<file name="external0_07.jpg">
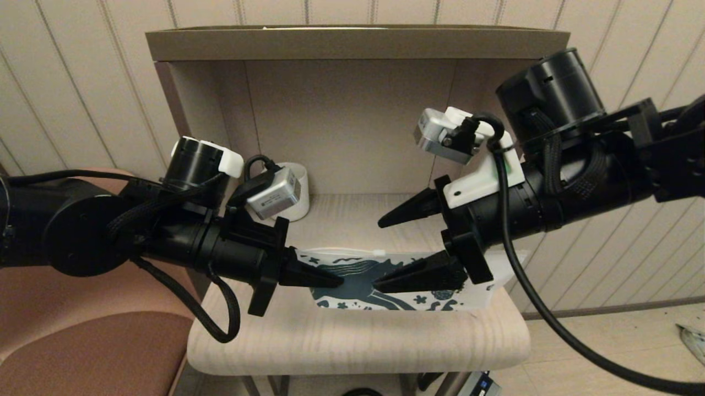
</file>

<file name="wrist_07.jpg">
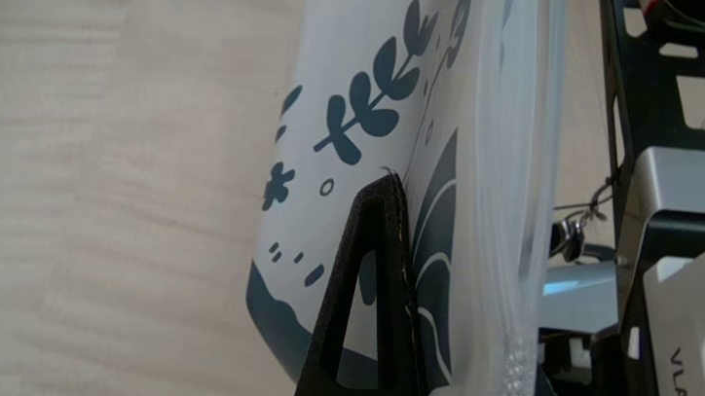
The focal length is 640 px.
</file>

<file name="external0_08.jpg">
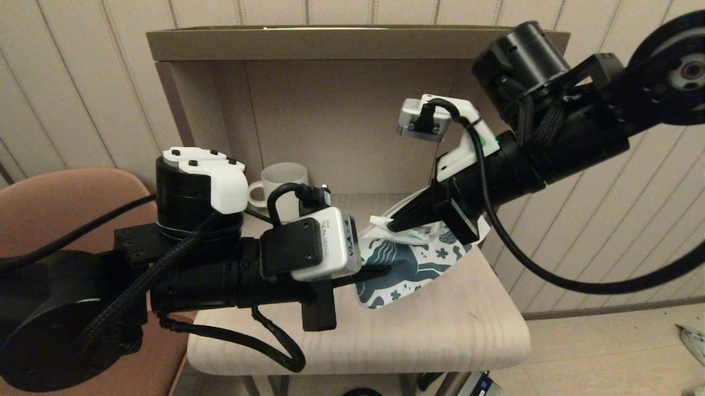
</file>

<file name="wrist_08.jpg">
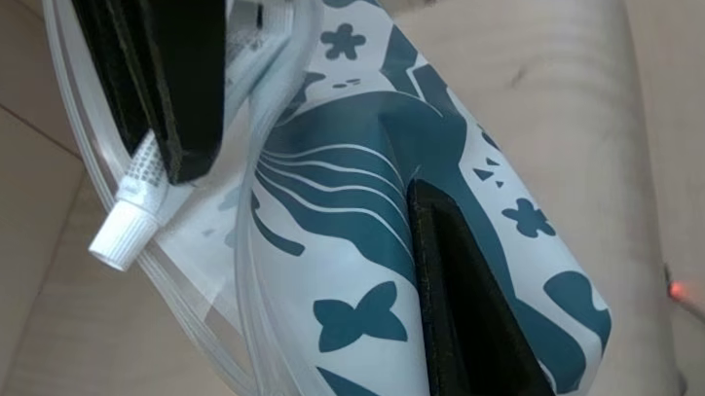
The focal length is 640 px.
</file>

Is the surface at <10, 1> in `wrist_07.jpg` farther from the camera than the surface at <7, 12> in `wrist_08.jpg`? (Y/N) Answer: N
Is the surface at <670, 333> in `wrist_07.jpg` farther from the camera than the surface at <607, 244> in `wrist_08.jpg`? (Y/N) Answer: Y
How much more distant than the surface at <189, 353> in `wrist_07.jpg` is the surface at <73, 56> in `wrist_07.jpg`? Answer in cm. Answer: 5.3 cm
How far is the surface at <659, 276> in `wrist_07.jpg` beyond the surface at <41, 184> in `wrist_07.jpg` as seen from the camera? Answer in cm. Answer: 15.4 cm
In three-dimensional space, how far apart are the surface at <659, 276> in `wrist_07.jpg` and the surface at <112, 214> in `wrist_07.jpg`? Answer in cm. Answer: 31.6 cm
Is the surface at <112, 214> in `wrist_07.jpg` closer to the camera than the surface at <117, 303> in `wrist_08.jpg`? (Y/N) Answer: Y
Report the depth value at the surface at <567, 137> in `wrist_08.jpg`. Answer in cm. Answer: 27.6 cm
